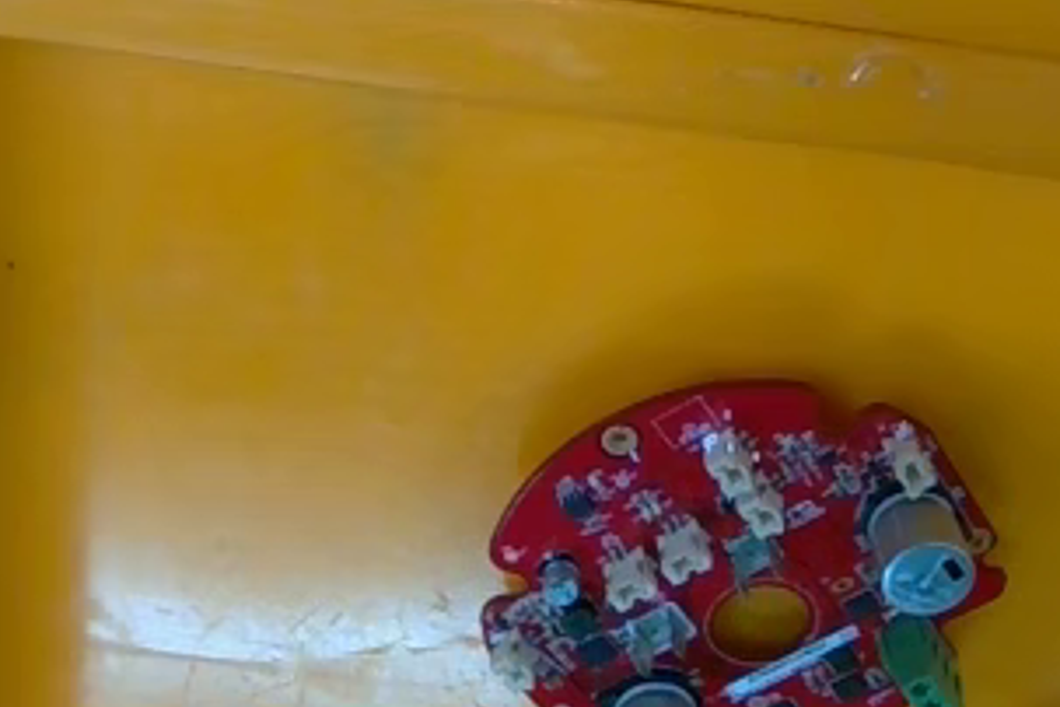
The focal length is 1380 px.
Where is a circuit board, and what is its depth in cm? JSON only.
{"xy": [645, 537], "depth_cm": 24.3}
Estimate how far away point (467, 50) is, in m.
0.17
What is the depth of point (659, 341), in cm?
24.7
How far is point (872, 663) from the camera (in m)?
0.26
